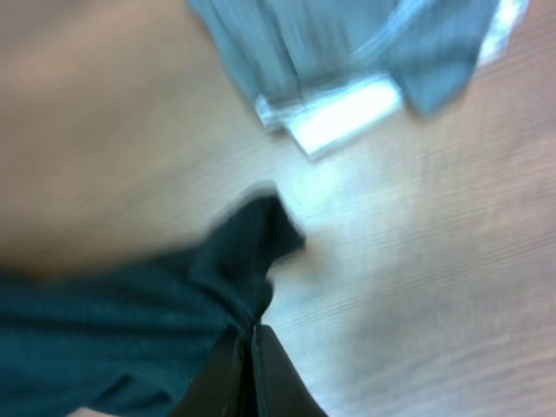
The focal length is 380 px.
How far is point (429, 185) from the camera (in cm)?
38.0
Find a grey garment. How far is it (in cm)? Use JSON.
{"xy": [300, 46], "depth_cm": 32.2}
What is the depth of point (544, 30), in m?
0.371
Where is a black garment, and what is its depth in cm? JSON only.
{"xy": [7, 346], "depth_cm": 35.1}
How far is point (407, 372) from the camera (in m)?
0.365
